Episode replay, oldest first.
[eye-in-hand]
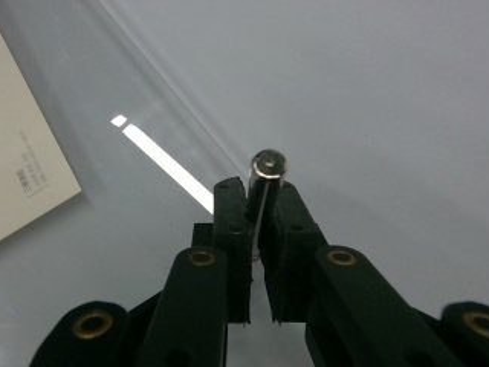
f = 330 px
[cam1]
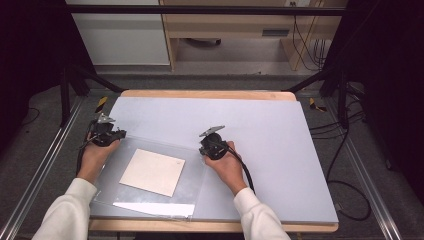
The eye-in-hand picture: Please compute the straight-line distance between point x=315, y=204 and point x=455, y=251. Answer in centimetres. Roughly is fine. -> 5 centimeters or so.
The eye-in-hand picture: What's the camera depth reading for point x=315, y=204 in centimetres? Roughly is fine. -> Depth: 13 centimeters.
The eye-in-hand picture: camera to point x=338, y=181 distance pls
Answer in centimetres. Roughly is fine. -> It's roughly 13 centimeters from the lens.
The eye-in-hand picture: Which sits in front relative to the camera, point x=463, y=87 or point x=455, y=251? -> point x=455, y=251
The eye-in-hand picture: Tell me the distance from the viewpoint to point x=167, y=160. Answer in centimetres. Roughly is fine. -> 13 centimeters or so.
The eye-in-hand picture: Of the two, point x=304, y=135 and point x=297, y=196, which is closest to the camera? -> Should be point x=297, y=196.
